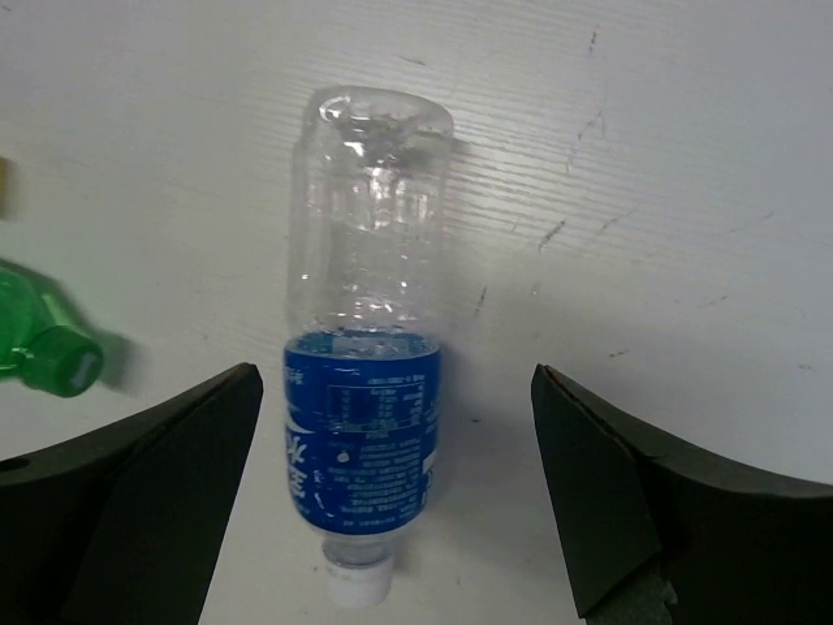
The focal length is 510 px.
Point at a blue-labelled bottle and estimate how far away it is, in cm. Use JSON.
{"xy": [371, 155], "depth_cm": 23.3}
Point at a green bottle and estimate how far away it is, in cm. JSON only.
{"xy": [47, 350], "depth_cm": 23.3}
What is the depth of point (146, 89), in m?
0.248
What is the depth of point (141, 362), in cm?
27.0
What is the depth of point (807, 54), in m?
0.196
